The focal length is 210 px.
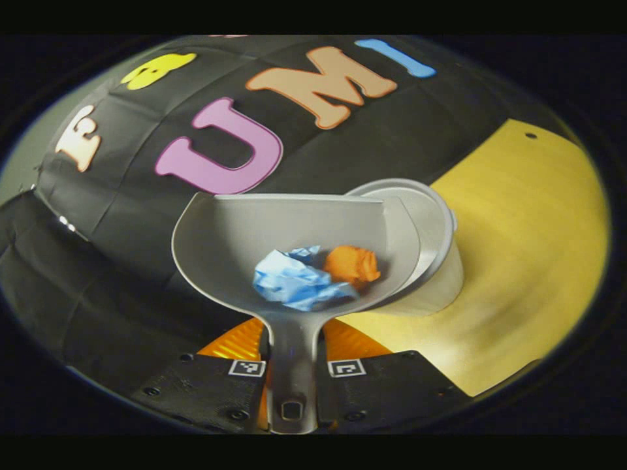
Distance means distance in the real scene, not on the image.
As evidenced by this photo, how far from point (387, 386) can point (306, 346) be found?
0.051 meters

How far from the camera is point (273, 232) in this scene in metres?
0.164

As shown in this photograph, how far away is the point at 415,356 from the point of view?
68 mm

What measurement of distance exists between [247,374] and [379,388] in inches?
1.89

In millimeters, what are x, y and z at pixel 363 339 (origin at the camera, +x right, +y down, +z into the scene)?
(28, 62, 95)

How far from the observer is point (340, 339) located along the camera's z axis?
3.82 inches

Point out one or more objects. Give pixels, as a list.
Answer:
- white garbage bin [434,274]
- grey dustpan [297,245]

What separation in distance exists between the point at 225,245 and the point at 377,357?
13.9 centimetres

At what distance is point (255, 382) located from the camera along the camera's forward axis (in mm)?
54

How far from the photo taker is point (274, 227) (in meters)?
0.165

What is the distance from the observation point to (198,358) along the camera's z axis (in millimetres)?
63

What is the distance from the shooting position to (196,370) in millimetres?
54

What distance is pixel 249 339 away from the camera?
0.294ft

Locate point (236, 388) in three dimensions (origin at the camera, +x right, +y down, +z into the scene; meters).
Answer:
(-0.024, 0.059, 0.049)
